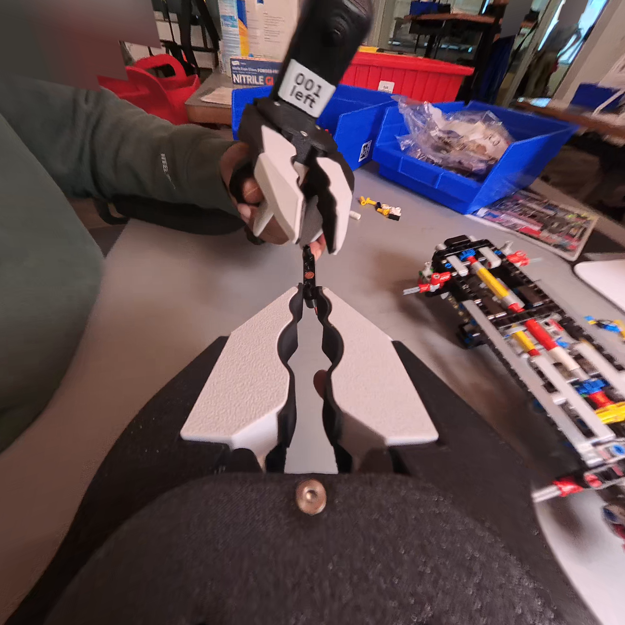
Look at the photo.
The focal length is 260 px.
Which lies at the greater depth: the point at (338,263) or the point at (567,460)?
The point at (338,263)

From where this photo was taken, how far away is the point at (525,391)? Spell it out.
One hundred sixty-nine millimetres

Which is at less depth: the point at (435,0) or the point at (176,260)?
The point at (176,260)

